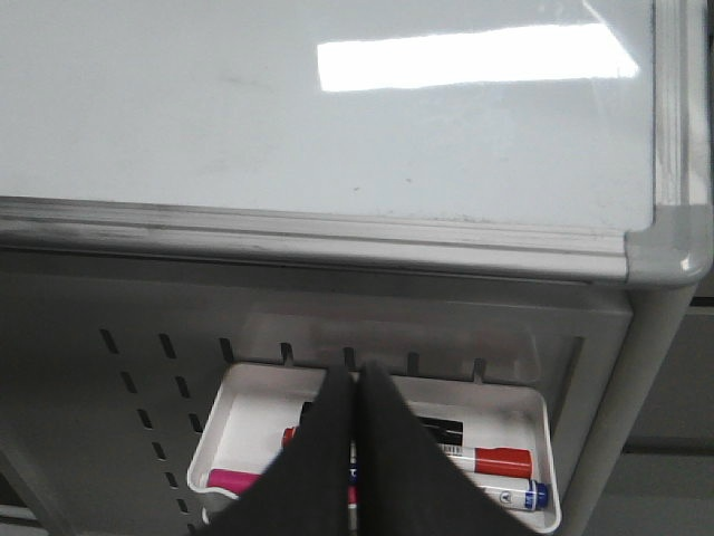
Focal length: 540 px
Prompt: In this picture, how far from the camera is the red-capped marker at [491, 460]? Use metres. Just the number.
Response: 0.313

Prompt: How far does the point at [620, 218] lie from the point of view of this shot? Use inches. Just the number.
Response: 8.5

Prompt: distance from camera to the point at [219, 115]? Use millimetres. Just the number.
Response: 239

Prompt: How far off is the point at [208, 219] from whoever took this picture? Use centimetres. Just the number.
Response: 23.2

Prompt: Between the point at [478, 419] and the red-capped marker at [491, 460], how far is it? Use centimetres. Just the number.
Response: 3.0

